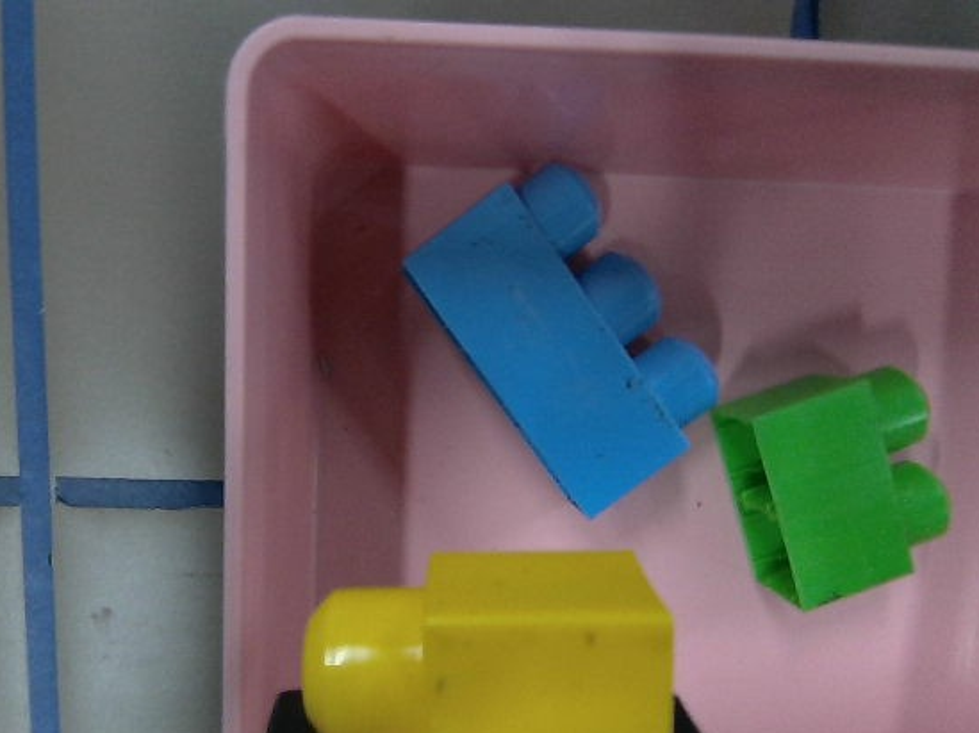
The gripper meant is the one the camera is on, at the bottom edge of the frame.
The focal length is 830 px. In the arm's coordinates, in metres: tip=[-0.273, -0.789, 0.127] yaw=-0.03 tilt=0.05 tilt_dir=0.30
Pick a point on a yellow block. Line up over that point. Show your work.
Yellow block: at (535, 696)
Spot straight below the gripper: (487, 727)
Gap right in the picture: about 0.002 m
Gap up in the picture: about 0.021 m
Picture right, in the arm's axes = (cos(yaw), sin(yaw)) = (cos(-0.03), sin(-0.03)) = (1.000, -0.030)
Picture up, in the arm's axes = (-sin(yaw), cos(yaw)) = (0.030, 1.000)
Move = gap right * picture right + gap up * picture up = 0.002 * (1.000, -0.030) + 0.021 * (0.030, 1.000) = (0.003, 0.021) m
Goal = tip + move = (-0.273, -0.789) + (0.003, 0.021) = (-0.270, -0.768) m
Distance to move = sqrt(0.003^2 + 0.021^2) = 0.021 m
Lined up before the move (within 0.02 m)? 0.021 >= 0.02, so no
